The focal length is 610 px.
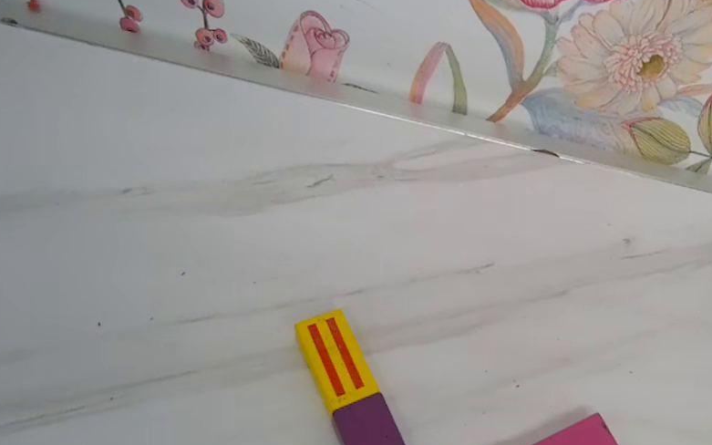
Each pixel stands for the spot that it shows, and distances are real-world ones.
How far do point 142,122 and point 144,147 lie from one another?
2.2 centimetres

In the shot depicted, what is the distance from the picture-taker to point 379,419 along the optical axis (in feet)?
1.124

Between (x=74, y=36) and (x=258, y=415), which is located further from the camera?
(x=74, y=36)

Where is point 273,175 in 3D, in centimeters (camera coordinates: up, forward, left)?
(2.9, 47.3, 5.0)

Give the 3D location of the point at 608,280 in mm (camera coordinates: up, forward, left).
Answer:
(-39, 425, -186)

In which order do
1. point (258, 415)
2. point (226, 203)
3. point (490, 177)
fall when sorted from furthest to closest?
point (490, 177)
point (226, 203)
point (258, 415)

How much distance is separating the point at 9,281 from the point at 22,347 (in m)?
0.043

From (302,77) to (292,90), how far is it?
34 mm

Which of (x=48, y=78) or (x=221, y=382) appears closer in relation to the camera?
(x=221, y=382)

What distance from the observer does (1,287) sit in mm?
410

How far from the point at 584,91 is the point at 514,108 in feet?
0.211

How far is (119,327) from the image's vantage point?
395mm

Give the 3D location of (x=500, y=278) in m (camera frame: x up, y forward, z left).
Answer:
(-0.037, 0.424, -0.102)

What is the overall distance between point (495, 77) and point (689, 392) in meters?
0.296

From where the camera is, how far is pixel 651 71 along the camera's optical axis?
0.491 metres

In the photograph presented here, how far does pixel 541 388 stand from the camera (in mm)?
369

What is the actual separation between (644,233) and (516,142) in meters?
0.139

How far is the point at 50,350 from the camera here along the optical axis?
15.20 inches

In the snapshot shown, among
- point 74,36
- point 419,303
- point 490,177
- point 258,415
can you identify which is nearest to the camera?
point 258,415

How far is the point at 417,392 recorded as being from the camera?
0.368m

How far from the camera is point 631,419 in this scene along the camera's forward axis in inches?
13.98

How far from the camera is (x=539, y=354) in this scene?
384mm

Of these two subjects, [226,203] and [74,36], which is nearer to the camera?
[226,203]
